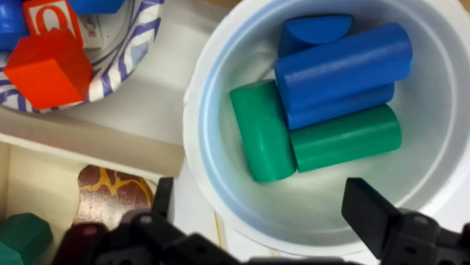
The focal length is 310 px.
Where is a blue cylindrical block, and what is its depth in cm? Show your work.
Location: (362, 61)
Opposite edges: (336, 40), (352, 93)
Size in the image = √((352 − 336)² + (93 − 40)²) = 55 px
Actual size ≈ 3.0 cm
Depth = focal length × actual size ÷ size in the image = 310 × 3.0 ÷ 55 = 16.9 cm
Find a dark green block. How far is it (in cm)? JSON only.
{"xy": [3, 256], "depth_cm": 21.8}
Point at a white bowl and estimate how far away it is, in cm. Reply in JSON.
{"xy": [284, 212], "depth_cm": 19.7}
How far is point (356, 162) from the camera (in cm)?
21.5
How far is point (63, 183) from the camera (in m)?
0.246
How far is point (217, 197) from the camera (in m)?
0.179
